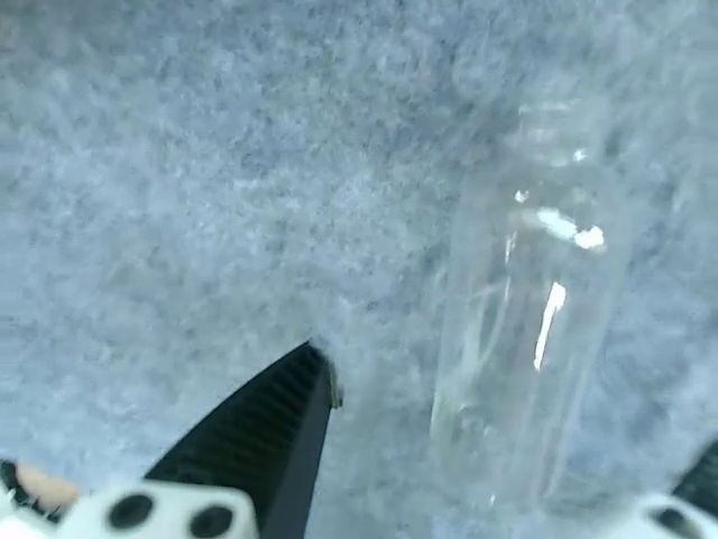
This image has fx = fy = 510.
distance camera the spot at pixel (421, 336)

I'd say 0.167 m.

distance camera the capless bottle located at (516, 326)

I'd say 0.162 m.

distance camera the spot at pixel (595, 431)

I'd say 0.179 m.

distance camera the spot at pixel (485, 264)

I'd say 0.152 m.

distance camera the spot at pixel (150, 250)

I'd say 0.163 m.

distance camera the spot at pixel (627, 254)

I'd say 0.146 m.

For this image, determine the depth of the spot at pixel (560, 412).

Roughly 0.176 m from the viewpoint.

